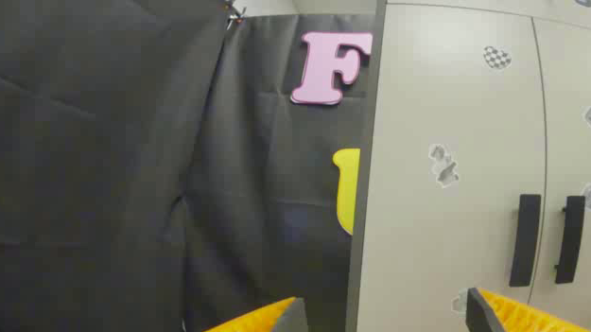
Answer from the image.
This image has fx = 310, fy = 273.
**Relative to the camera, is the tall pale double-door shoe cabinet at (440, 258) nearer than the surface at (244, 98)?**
Yep.

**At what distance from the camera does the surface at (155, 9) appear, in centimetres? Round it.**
78 cm.

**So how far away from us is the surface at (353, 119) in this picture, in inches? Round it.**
36 in.

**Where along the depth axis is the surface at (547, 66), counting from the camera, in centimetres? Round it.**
32 cm.

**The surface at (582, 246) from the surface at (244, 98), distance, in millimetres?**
1045 mm.

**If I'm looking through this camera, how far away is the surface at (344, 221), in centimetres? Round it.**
88 cm.

